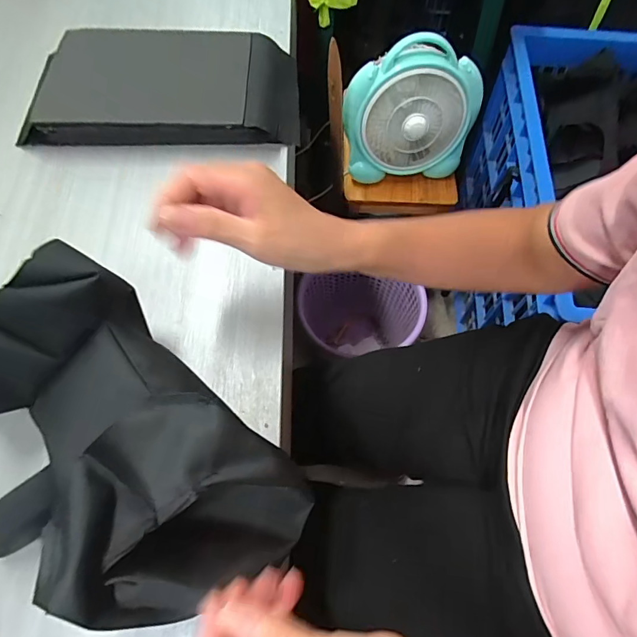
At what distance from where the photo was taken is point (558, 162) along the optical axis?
0.78 meters

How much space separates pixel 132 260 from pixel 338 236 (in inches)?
8.94

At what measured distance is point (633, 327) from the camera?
260mm

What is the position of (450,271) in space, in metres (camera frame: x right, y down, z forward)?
(0.118, -0.042, 0.383)

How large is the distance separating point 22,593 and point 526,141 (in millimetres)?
873

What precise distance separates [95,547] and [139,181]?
0.36 m

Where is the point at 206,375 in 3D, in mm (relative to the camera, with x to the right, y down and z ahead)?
(-96, 48, 380)

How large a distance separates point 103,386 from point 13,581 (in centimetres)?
15.6

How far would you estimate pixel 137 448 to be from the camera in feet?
0.92

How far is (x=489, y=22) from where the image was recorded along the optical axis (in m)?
0.77

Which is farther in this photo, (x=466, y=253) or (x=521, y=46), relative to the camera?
(x=521, y=46)

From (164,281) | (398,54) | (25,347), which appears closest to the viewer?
(25,347)

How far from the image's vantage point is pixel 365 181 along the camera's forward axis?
0.85 metres

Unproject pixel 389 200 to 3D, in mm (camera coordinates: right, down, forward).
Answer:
(140, -230, 846)

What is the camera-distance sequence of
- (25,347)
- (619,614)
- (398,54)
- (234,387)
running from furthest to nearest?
(398,54) > (234,387) > (25,347) > (619,614)

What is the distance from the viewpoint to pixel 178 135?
47.7 centimetres

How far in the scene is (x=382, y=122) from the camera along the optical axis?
79.7 cm

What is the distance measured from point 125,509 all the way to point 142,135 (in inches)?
15.02

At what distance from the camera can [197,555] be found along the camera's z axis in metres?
0.30

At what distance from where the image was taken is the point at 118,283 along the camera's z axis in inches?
13.04

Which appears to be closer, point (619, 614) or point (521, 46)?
point (619, 614)

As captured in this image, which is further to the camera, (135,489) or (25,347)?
(25,347)

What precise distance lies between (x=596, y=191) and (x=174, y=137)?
409mm
